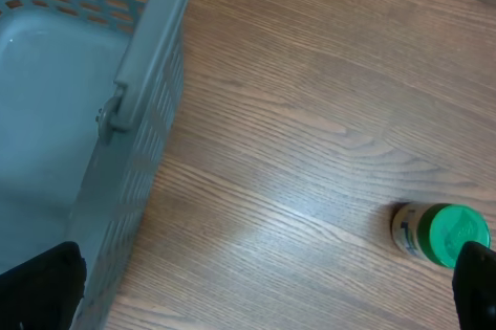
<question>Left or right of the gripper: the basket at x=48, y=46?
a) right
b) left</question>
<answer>b) left</answer>
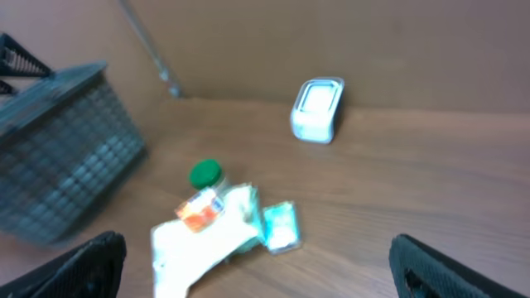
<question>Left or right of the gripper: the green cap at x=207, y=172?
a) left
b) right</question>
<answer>a) left</answer>
